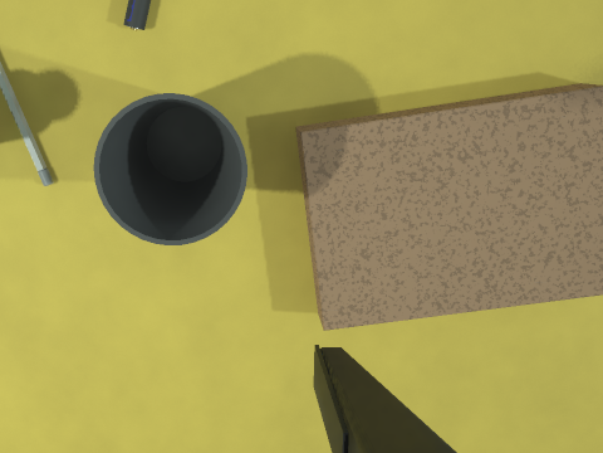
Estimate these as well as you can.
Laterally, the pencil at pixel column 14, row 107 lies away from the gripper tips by 11 centimeters left.
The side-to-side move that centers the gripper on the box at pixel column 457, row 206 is 19 centimeters right.
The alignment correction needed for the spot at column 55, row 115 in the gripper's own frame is 8 centimeters left and 2 centimeters up.
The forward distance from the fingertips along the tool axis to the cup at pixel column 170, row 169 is 32 centimeters.
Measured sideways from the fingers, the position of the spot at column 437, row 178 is 18 centimeters right.
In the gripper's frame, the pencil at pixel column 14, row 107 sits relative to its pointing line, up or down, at 3 centimeters up.
